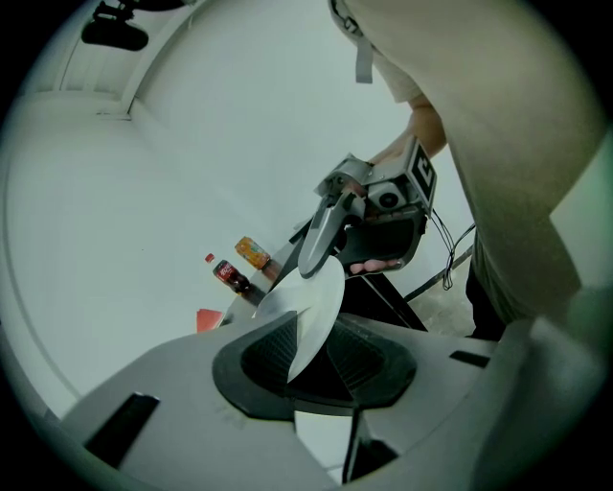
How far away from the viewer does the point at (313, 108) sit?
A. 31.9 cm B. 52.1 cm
B.
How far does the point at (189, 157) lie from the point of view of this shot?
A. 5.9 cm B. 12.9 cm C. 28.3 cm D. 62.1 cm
D.
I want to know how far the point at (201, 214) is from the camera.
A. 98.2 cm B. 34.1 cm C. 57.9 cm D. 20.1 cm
C.
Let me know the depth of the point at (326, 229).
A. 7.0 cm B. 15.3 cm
B.
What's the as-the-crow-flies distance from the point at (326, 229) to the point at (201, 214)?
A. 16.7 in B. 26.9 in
B.
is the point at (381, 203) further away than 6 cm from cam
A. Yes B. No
A.
